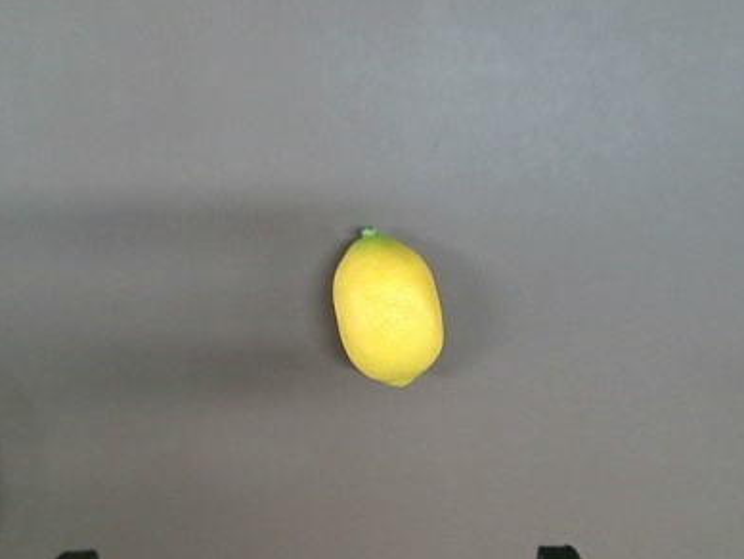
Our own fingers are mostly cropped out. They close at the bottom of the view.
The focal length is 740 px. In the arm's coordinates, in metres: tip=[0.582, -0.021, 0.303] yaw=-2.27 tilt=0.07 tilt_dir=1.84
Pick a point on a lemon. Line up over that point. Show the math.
Lemon: at (385, 293)
Going straight down, the gripper lands at: (364, 316)
Error right in the picture ~ 0.012 m
Error up in the picture ~ 0.013 m
Picture right, in the arm's axes = (cos(yaw), sin(yaw)) = (cos(-2.27), sin(-2.27)) = (-0.644, -0.765)
Picture up, in the arm's axes = (-sin(yaw), cos(yaw)) = (0.765, -0.644)
Move = error right * picture right + error up * picture up = 0.012 * (-0.644, -0.765) + 0.013 * (0.765, -0.644) = (0.002, -0.018) m
New position = tip + move = (0.582, -0.021) + (0.002, -0.018) = (0.584, -0.039) m
Distance to move = sqrt(0.002**2 + (-0.018)**2) = 0.018 m
Lined up to begin with (within 0.02 m)? 0.018 < 0.02, so yes
